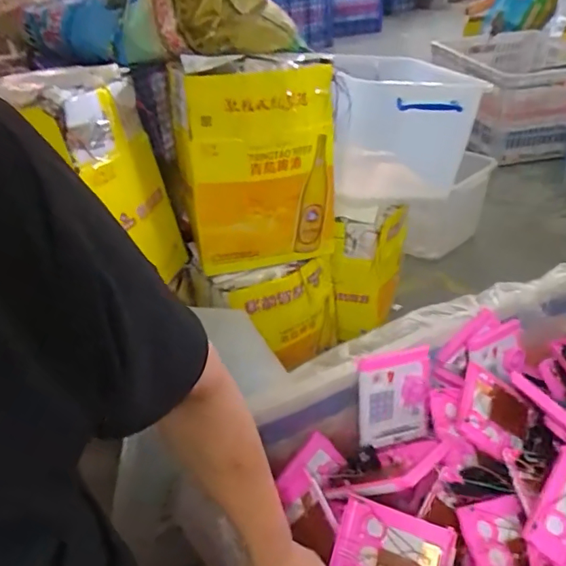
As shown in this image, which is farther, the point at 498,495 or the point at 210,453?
the point at 498,495

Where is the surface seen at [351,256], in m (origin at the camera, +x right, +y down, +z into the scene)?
(0.187, -0.071, 1.360)

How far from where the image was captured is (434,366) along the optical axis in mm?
927

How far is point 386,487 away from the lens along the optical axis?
0.664 meters

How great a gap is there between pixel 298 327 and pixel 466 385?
50.0 centimetres

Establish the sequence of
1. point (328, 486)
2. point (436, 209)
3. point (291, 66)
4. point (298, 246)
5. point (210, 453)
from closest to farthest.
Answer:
point (210, 453) < point (328, 486) < point (291, 66) < point (298, 246) < point (436, 209)

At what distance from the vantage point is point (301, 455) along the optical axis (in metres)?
0.776

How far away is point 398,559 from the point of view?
0.602m

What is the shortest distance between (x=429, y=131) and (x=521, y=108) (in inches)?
36.65

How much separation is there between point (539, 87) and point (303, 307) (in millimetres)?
1753

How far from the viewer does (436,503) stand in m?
0.670

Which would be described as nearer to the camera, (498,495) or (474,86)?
(498,495)

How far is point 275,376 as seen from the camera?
876 mm

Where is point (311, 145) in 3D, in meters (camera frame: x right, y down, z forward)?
(0.057, -0.272, 0.994)

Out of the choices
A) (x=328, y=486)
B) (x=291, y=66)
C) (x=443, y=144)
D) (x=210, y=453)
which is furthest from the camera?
(x=443, y=144)

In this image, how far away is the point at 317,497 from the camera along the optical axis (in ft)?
2.298

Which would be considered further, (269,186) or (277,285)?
(277,285)

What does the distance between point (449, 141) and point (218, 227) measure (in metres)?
0.838

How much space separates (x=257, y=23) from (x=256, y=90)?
301 millimetres

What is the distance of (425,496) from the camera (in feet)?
2.250

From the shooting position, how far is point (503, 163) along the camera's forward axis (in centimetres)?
248.6

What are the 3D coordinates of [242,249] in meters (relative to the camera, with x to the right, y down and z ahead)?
(-0.086, -0.072, 1.074)

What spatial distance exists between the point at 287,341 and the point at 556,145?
6.073ft
